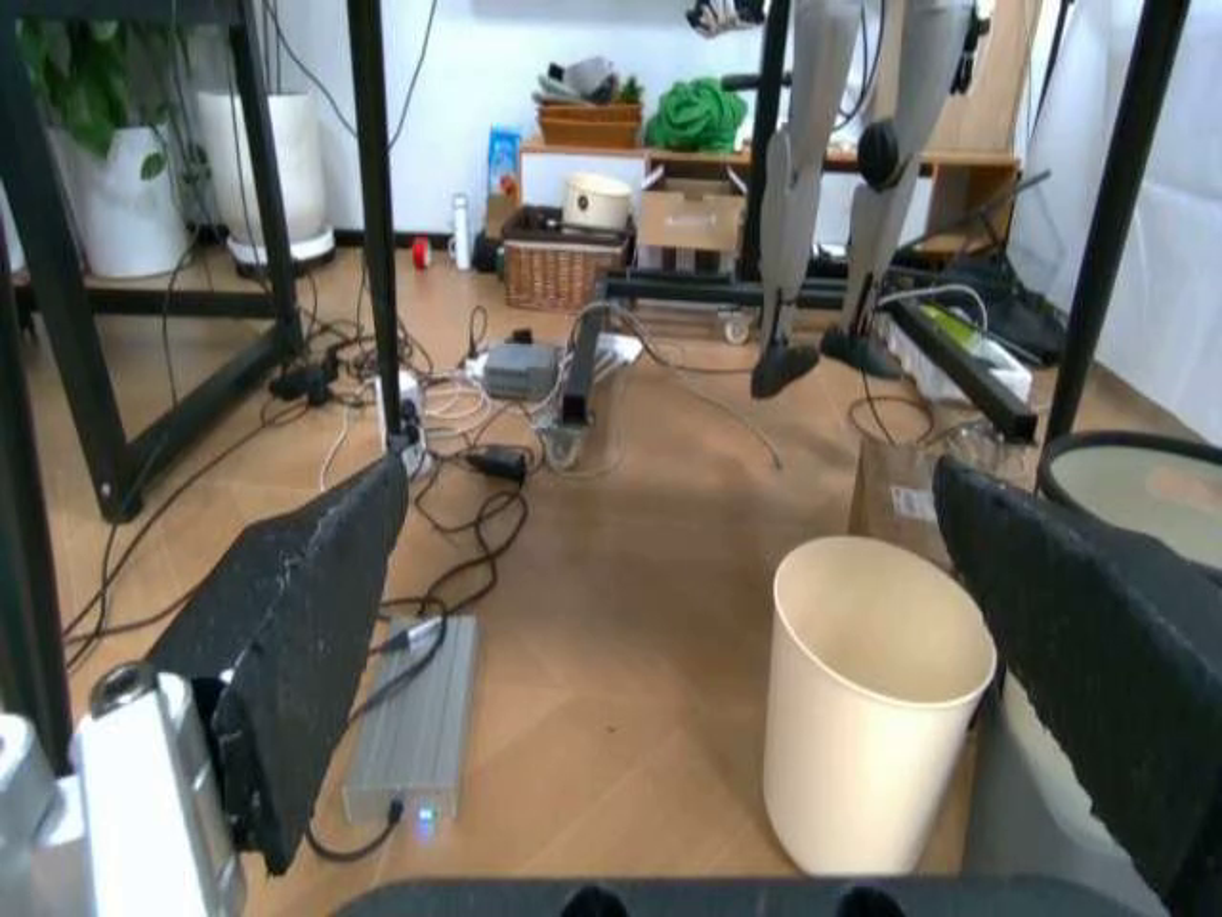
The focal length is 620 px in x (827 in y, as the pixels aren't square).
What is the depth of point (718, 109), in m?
2.197
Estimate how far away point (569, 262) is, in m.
2.069
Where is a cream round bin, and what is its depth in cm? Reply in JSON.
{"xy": [884, 658], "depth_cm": 74.2}
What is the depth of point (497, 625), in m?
1.012
